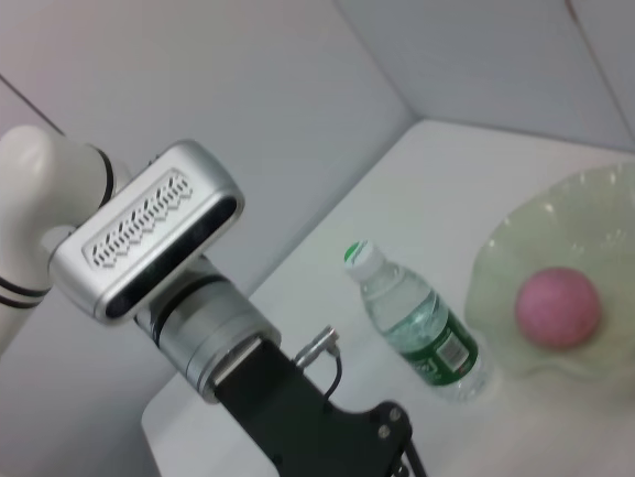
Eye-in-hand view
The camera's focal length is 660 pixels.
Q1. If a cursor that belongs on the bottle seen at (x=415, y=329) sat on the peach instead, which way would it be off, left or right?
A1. right

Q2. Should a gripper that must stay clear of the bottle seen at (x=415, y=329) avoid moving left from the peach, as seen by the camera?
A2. yes

